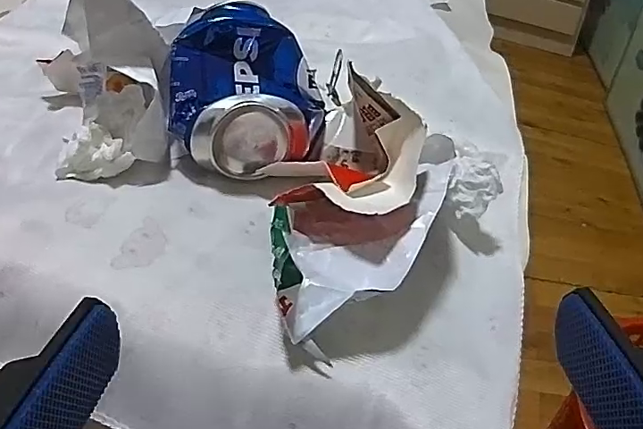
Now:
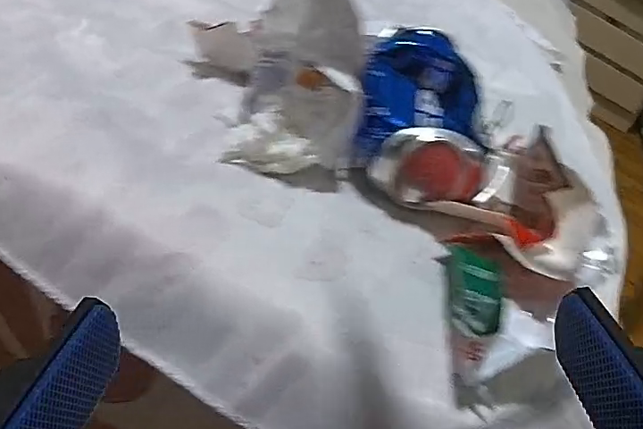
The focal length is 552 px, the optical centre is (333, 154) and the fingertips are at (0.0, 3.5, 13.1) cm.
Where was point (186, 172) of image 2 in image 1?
[24, 195]
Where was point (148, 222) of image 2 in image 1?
out of view
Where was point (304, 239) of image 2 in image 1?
[124, 230]
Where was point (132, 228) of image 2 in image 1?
out of view
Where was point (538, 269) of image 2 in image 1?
[363, 209]
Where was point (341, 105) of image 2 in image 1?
[143, 98]
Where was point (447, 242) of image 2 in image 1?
[275, 203]
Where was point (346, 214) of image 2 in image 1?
[172, 200]
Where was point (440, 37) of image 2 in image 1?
[248, 7]
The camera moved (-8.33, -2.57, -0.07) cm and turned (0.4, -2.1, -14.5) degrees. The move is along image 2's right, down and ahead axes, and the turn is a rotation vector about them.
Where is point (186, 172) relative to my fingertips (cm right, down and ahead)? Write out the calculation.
Match in image 1: (24, 195)
Lens distortion: too large to triangulate
Estimated depth ≈ 26.6 cm
Right of the camera ≈ -7.3 cm
Down from the camera ≈ 0.9 cm
From the fingertips = (right, down, depth) - fingertips = (-7.3, 0.9, 26.6) - (0.0, 3.5, 13.1) = (-7.3, -2.6, 13.5) cm
Would the fingertips close on that exact spot? no
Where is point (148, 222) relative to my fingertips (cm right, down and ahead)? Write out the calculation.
Match in image 1: out of view, so can't triangulate
Estimated depth ≈ 22.9 cm
Right of the camera ≈ -8.0 cm
Down from the camera ≈ 2.9 cm
From the fingertips = (right, down, depth) - fingertips = (-8.0, 2.9, 22.9) - (0.0, 3.5, 13.1) = (-8.0, -0.6, 9.8) cm
Would the fingertips close on that exact spot? no
